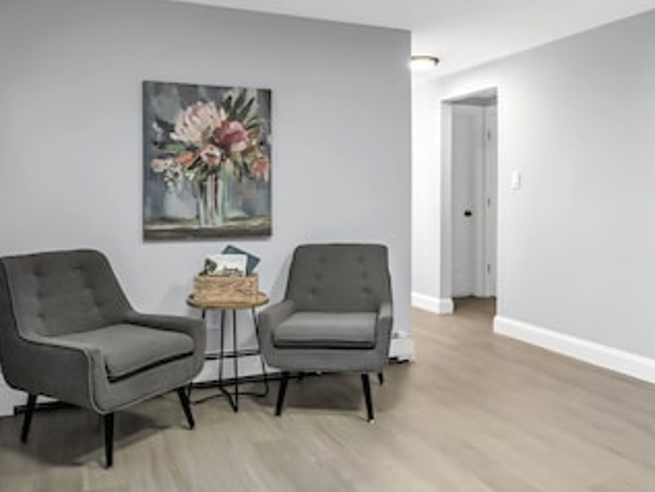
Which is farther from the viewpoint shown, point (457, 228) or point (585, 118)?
point (457, 228)

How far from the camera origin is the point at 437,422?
350 centimetres

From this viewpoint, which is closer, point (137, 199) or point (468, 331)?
point (137, 199)

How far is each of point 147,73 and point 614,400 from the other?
331 centimetres

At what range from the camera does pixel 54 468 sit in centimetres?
305

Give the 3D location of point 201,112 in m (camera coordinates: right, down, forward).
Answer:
(-0.75, -0.82, 4.05)

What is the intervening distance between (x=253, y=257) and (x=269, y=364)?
0.84m

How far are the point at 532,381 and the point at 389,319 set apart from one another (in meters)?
1.20

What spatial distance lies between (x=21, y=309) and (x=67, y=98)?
4.05 ft

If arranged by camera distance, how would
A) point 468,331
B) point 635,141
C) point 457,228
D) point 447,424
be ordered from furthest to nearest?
point 457,228, point 468,331, point 635,141, point 447,424

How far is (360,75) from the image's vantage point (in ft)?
14.6

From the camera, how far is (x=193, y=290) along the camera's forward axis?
13.5 ft

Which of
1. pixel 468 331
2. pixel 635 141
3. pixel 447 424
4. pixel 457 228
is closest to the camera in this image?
pixel 447 424

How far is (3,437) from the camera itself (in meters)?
3.43

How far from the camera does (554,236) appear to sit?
4857 mm

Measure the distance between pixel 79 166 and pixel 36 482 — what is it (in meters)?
1.71

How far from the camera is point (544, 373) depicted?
4361mm

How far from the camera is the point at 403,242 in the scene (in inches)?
185

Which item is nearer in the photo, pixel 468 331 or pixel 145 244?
pixel 145 244

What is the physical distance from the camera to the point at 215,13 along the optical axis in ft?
13.4

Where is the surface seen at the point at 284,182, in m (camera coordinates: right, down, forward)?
(-0.27, -0.42, 4.31)

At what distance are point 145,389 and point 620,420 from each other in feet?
7.85

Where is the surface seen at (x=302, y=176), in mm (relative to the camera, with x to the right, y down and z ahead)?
(-153, -462, 4362)
